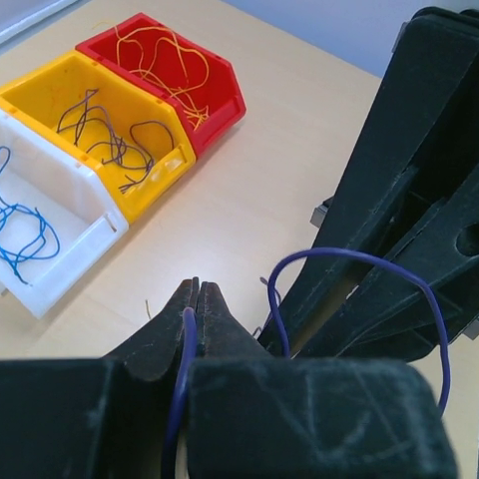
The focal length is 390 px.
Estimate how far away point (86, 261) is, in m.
0.353
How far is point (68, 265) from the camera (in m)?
0.341
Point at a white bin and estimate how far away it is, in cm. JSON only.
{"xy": [98, 214], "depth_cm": 37.9}
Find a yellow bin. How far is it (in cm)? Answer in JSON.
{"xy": [158, 170], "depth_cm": 40.9}
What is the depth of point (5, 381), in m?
0.033
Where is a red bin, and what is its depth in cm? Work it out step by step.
Position in the image: (223, 100)
Edges: (117, 25), (232, 126)
Size in the image = √((232 − 117)² + (126 − 25)²) = 153 px
Physical size ≈ 18.5 cm
Depth = focal length × physical size / size in the image = 390 × 18.5 / 153 = 47.2 cm
